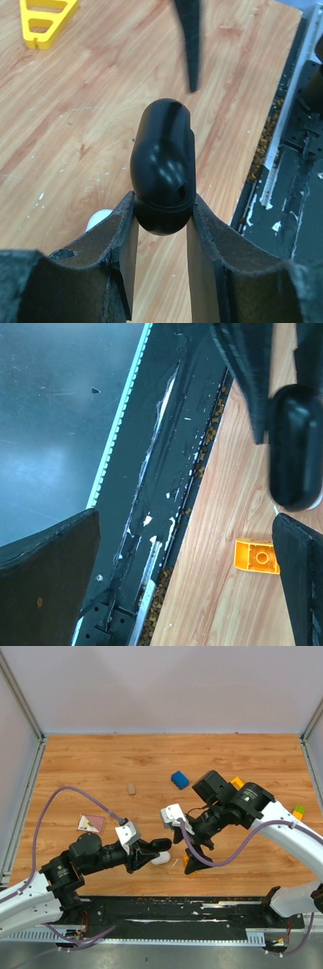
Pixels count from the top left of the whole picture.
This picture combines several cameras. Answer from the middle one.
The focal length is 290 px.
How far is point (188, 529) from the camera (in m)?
0.38
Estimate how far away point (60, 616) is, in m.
0.10
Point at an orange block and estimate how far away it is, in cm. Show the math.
Pixel: (257, 557)
Edges: (255, 572), (259, 538)
Apparent size = √((259 − 255)² + (572 − 538)²) = 34 px
Physical size ≈ 3.7 cm
Depth = focal length × physical size ÷ apparent size = 290 × 3.7 ÷ 34 = 31.6 cm
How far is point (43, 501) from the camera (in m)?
0.42
